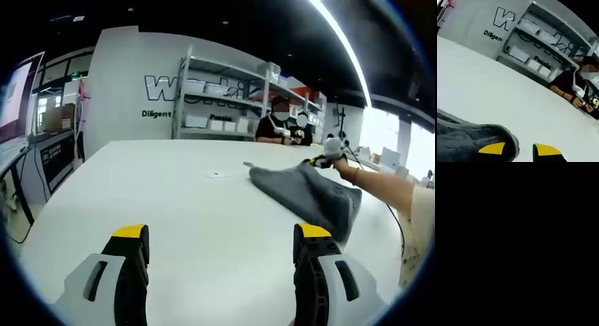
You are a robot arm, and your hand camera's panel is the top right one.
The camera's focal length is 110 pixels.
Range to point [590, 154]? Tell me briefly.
Estimated at 0.25 meters.
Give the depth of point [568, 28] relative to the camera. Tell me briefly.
1.78 meters.
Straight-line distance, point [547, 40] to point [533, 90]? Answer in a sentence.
They're about 1.78 meters apart.
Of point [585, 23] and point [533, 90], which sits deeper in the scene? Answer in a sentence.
It's point [585, 23].
